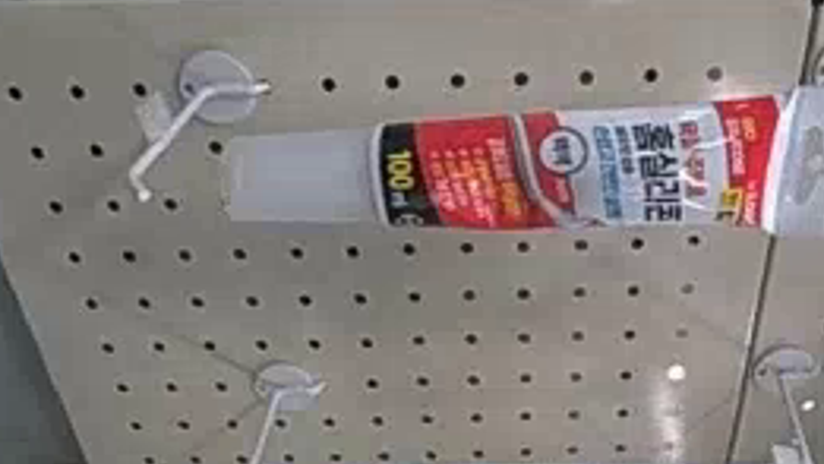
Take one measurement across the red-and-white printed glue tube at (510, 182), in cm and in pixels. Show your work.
Physical size ≈ 19.4 cm
Endpoints: (228, 204), (801, 160)
Apparent size = sqrt((801 - 228)^2 + (204 - 160)^2) = 575 px
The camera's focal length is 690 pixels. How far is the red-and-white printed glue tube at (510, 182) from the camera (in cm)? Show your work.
Distance = focal length * physical size / apparent size = 690 * 19.4 / 575 = 23.3 cm
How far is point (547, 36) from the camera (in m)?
0.299
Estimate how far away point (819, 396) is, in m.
0.400
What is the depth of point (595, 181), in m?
0.221
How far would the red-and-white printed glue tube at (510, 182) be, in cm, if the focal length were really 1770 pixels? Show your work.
Distance = focal length * physical size / apparent size = 1770 * 19.4 / 575 = 59.7 cm
